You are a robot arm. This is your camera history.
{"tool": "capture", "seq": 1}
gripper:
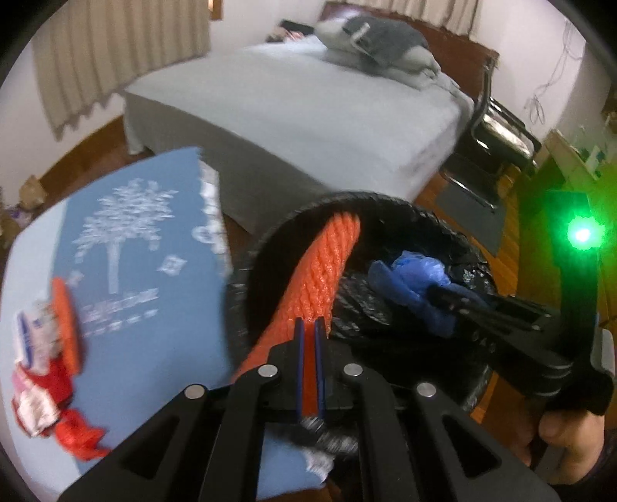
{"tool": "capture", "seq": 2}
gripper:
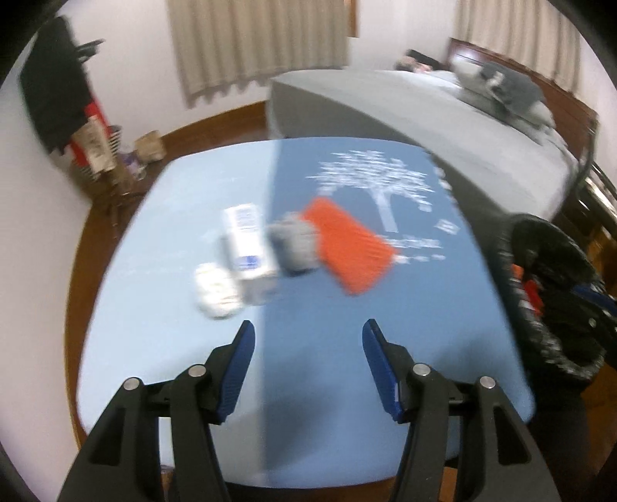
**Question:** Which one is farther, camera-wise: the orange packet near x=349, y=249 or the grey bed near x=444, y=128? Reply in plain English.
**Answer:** Of the orange packet near x=349, y=249 and the grey bed near x=444, y=128, the one sitting further away is the grey bed.

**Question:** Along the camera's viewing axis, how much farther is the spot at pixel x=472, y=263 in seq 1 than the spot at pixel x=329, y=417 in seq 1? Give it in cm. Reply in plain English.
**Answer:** The extra depth of the spot at pixel x=472, y=263 in seq 1 over the spot at pixel x=329, y=417 in seq 1 is 20.5 cm.

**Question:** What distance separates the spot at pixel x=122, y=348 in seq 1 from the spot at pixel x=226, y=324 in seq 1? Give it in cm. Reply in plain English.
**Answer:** Going straight from the spot at pixel x=122, y=348 in seq 1 to the spot at pixel x=226, y=324 in seq 1 covers 14.4 cm.

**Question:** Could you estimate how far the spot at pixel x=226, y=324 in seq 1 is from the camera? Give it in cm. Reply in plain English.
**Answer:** The estimated depth of the spot at pixel x=226, y=324 in seq 1 from the camera is 21.6 cm.

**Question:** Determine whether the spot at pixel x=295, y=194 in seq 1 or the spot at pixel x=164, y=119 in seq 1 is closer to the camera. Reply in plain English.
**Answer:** In the comparison between the spot at pixel x=295, y=194 in seq 1 and the spot at pixel x=164, y=119 in seq 1, the closer to the camera is the spot at pixel x=295, y=194 in seq 1.

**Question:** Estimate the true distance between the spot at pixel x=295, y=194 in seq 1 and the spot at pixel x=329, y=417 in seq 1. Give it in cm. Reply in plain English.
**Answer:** Measured point to point, the spot at pixel x=295, y=194 in seq 1 and the spot at pixel x=329, y=417 in seq 1 are 52.7 cm apart.

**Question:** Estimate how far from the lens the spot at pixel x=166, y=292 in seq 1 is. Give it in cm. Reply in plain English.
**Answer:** Along the camera's viewing axis, the spot at pixel x=166, y=292 in seq 1 is 24.3 cm out.

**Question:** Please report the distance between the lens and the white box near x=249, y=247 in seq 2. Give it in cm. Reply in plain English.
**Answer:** Seen from the camera, the white box near x=249, y=247 in seq 2 lies at a depth of 22.9 cm.

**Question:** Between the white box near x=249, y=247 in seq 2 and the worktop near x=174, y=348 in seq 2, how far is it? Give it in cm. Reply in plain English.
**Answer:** The distance from the worktop near x=174, y=348 in seq 2 to the white box near x=249, y=247 in seq 2 is 14.5 cm.

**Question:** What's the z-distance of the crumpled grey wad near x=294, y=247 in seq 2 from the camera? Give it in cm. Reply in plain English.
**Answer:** Along the camera's viewing axis, the crumpled grey wad near x=294, y=247 in seq 2 is 24.2 cm out.

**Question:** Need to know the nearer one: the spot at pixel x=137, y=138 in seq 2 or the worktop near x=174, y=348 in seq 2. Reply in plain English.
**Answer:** Looking at the spot at pixel x=137, y=138 in seq 2 and the worktop near x=174, y=348 in seq 2, what sits nearer the lens is the worktop near x=174, y=348 in seq 2.

